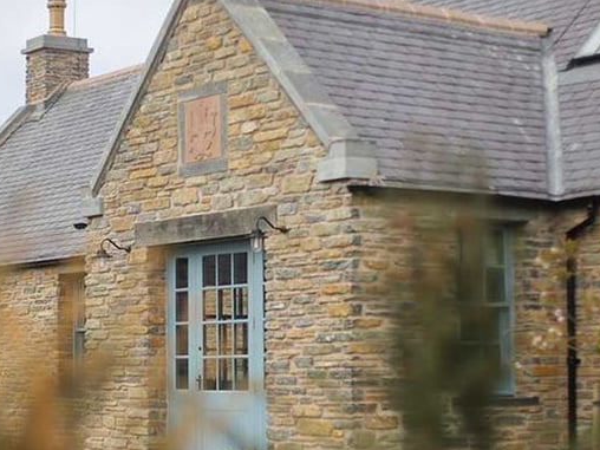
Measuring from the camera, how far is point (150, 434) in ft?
58.2

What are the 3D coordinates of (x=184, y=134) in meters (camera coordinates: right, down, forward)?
(-1.24, -0.98, 17.83)

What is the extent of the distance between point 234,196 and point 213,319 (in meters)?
1.43

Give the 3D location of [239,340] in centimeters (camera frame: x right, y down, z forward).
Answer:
(-63, 120, 1719)

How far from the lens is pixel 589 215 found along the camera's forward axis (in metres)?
16.7

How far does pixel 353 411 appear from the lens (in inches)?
589

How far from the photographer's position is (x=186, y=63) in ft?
58.6

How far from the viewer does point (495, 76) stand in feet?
60.4

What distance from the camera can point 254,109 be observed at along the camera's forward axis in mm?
16850

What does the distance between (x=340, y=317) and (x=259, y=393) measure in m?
1.59

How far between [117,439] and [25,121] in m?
11.6

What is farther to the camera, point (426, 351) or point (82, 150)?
point (82, 150)

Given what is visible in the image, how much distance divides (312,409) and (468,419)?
1246 centimetres

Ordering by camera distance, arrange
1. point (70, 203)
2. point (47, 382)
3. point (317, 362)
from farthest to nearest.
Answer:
point (70, 203) → point (317, 362) → point (47, 382)

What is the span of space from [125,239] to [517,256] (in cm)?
451

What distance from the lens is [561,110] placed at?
18.3 m

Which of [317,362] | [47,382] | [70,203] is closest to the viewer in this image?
[47,382]

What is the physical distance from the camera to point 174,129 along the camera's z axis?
18.0 meters

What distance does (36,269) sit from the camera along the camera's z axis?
22451mm

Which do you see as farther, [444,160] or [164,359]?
[164,359]

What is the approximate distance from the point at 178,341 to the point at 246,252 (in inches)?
60.2

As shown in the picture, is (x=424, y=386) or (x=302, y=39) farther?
(x=302, y=39)

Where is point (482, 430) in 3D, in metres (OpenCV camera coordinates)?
(0.36, 0.41, 3.31)
